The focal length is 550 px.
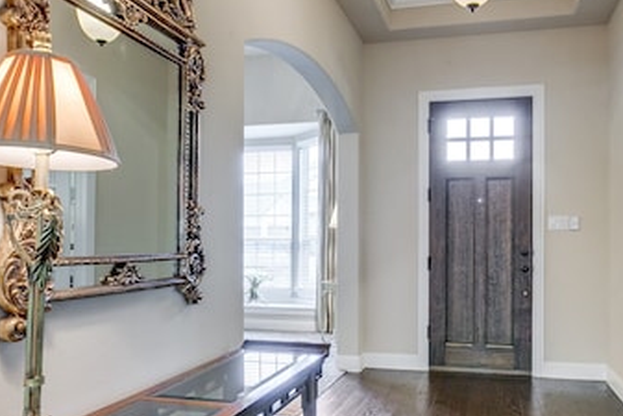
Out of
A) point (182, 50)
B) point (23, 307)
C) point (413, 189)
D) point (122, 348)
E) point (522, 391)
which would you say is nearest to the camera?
point (23, 307)

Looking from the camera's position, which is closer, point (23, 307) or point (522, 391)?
point (23, 307)

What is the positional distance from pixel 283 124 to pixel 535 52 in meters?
2.80

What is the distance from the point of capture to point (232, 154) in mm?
2469

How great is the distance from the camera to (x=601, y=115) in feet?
14.4

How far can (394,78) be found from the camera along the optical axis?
196 inches

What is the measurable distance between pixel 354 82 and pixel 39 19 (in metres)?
3.43

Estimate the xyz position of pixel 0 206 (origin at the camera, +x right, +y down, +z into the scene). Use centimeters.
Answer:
(-70, 0, 134)

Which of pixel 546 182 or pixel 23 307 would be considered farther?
pixel 546 182

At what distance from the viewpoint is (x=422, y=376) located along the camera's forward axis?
4.50m

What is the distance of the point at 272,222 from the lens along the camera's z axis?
6.75 m

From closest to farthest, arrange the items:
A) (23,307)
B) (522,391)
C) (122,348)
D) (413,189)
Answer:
(23,307), (122,348), (522,391), (413,189)

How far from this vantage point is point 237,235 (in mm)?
2521

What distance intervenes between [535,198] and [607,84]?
1086mm

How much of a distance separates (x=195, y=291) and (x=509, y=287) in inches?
128

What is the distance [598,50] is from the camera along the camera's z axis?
14.6 feet

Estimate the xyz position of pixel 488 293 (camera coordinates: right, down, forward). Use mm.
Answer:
(1539, 735, 4606)

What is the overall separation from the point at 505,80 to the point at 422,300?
2.03 m

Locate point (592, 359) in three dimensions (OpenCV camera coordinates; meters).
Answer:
(2.31, 1.25, 4.29)

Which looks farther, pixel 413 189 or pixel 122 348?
pixel 413 189

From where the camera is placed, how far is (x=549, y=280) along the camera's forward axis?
4.43 m

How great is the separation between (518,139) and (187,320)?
3.53 metres

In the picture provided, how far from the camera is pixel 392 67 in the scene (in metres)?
4.98
